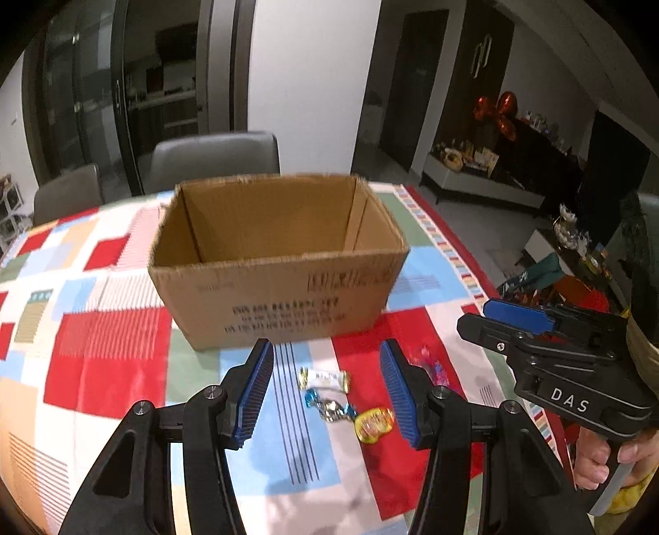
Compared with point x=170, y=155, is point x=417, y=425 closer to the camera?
yes

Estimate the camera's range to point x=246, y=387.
Point x=246, y=387 sits about 83mm away.

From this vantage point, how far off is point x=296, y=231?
Approximately 351mm.

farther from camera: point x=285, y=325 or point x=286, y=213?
Point x=286, y=213 is farther.

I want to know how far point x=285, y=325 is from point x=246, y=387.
That's roughly 183mm.

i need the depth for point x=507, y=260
The depth is 1764mm.

